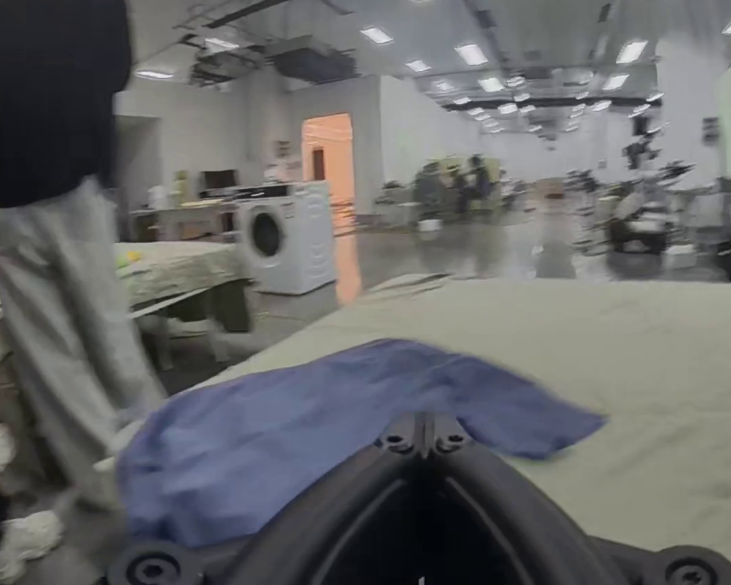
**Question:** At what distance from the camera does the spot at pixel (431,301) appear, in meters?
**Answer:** 1.086 m.

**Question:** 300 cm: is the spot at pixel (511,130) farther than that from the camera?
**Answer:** Yep.

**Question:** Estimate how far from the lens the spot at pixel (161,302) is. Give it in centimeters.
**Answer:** 134.4 cm, roughly.

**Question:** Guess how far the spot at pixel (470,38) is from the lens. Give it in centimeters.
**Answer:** Somewhere near 665.8 cm.

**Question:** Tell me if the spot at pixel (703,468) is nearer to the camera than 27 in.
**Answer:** Yep.

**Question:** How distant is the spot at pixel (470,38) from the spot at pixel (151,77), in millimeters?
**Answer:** 6360 mm

